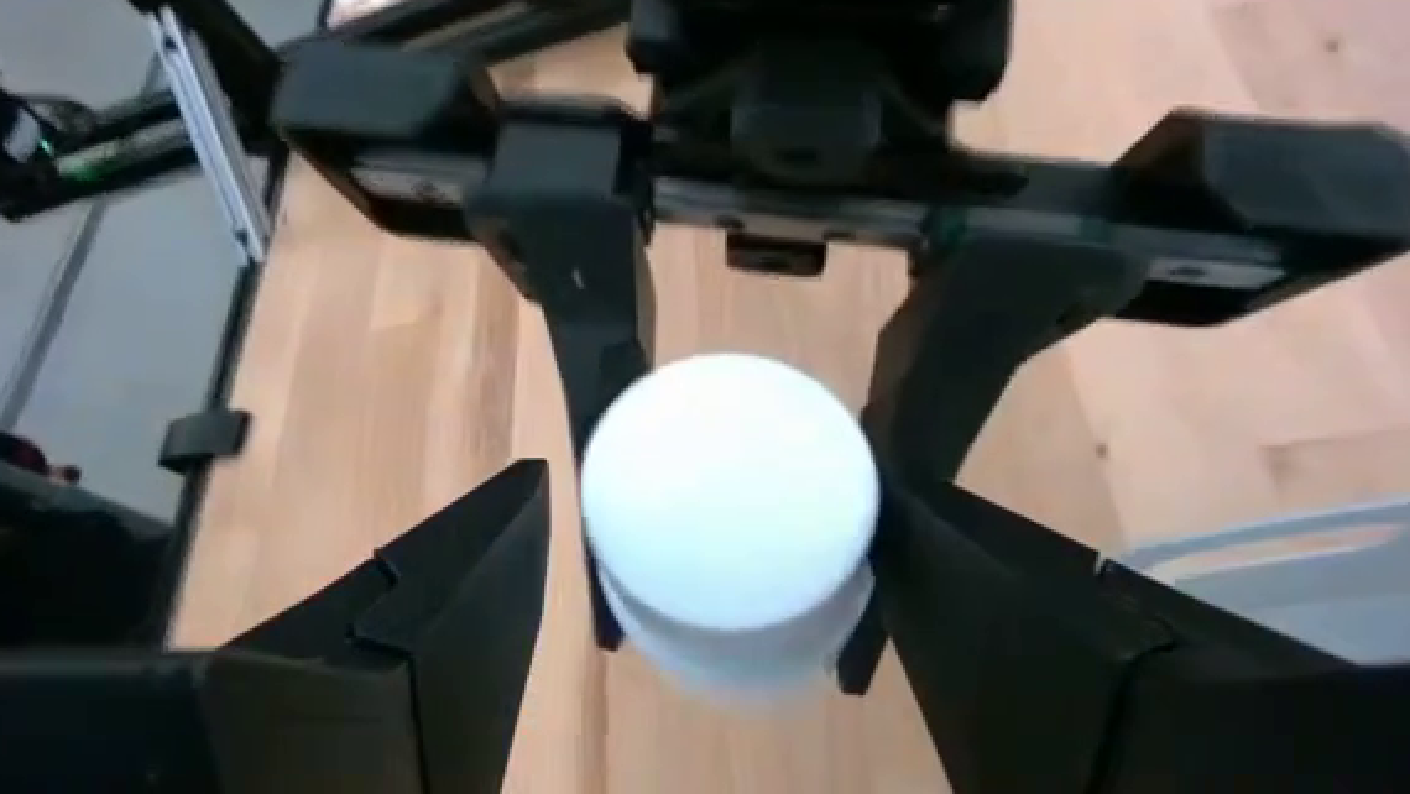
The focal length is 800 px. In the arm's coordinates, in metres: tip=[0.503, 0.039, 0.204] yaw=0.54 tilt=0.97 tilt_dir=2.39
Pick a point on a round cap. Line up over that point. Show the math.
Round cap: pixel (733, 493)
Where the gripper would land: (702, 488)
Gap right in the picture ≈ 0.010 m
Gap up in the picture ≈ -0.009 m
Picture right, in the arm's axes = (cos(yaw), sin(yaw)) = (cos(0.54), sin(0.54)) = (0.858, 0.514)
Picture up, in the arm's axes = (-sin(yaw), cos(yaw)) = (-0.514, 0.858)
Move = gap right × picture right + gap up × picture up = 0.010 × (0.858, 0.514) + (-0.009) × (-0.514, 0.858) = (0.013, -0.003) m
Target = tip + move = (0.503, 0.039) + (0.013, -0.003) = (0.516, 0.036) m
Distance to move = √(0.013² + (-0.003)²) = 0.013 m
Already lined up (within 0.02 m)? 0.013 < 0.02, so yes
